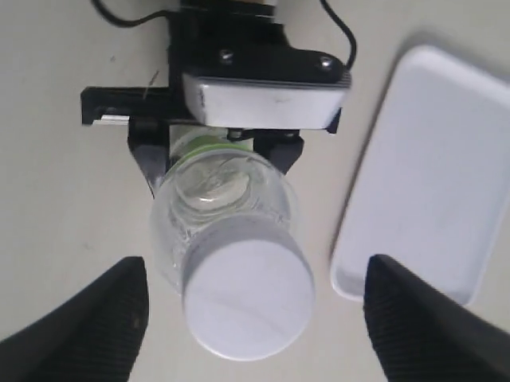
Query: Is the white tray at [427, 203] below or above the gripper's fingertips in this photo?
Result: above
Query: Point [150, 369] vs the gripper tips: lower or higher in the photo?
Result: lower
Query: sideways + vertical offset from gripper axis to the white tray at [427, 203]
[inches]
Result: 7.6in to the right / 4.2in down
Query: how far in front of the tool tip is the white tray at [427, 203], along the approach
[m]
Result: 0.294m
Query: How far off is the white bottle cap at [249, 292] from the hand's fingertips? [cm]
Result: 0.4cm
